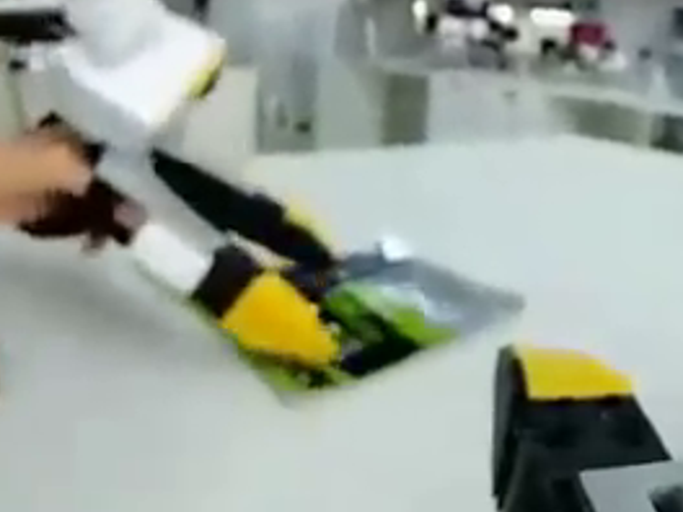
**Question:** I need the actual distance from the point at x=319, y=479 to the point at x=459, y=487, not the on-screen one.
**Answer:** 4.8 centimeters.

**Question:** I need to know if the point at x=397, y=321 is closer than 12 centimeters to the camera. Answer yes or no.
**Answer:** No.

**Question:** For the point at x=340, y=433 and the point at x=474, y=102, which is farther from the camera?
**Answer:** The point at x=474, y=102.

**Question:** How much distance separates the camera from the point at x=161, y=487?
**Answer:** 16.4 centimeters.

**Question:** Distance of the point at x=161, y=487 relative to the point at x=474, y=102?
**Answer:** 292.0 centimeters.

